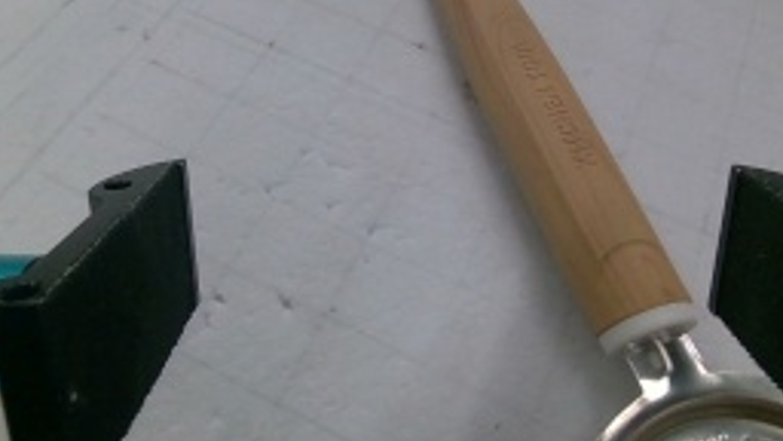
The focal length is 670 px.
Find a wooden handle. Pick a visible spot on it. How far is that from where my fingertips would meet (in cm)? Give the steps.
Where the fingertips would meet: pixel (445, 209), depth ≈ 11.4 cm
Wooden handle: pixel (616, 264), depth ≈ 13.1 cm
Ahead = object depth − fingertip depth = 13.1 − 11.4 = 1.7 cm
Right of the fingertips ≈ 3.5 cm
Down from the fingertips ≈ 1.2 cm
Straight-line distance = √(ahead² + right² + down²) = √(1.7² + 3.5² + 1.2²) = 4.1 cm
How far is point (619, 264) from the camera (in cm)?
13.1
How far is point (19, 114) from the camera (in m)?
0.16
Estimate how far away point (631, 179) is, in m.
0.16
